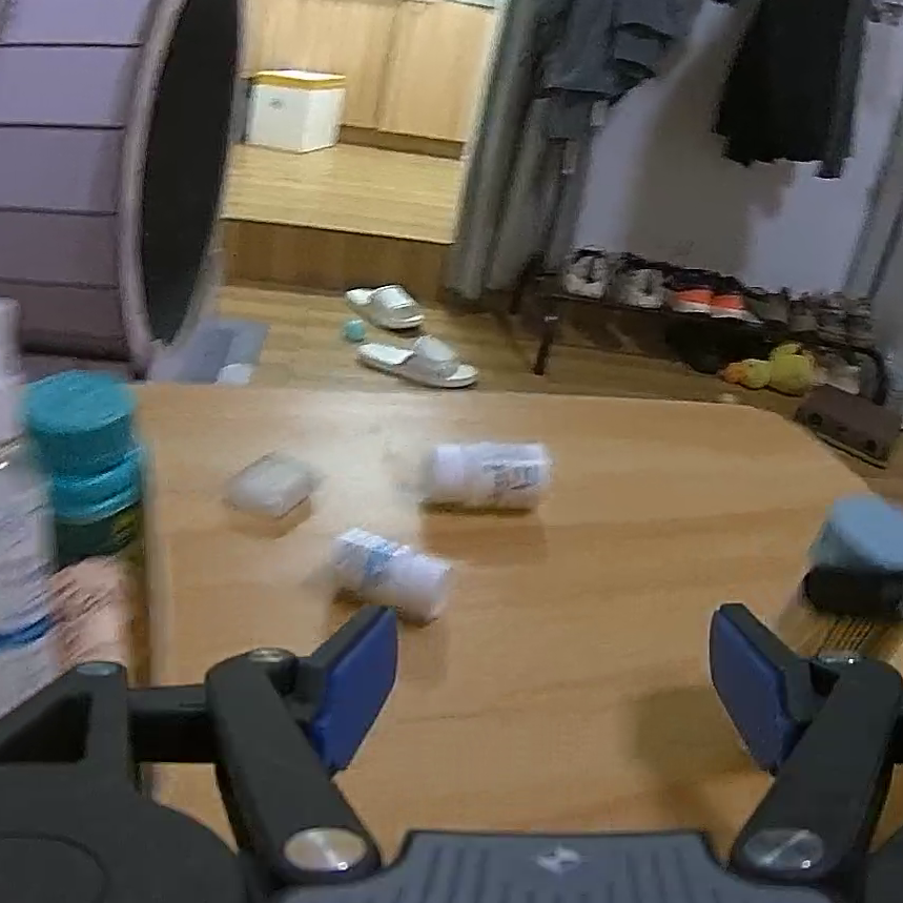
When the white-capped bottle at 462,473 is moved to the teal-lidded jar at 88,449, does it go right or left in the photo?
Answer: left
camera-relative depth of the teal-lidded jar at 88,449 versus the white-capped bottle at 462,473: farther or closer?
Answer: closer
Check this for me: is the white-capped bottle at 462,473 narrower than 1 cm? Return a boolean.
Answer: false
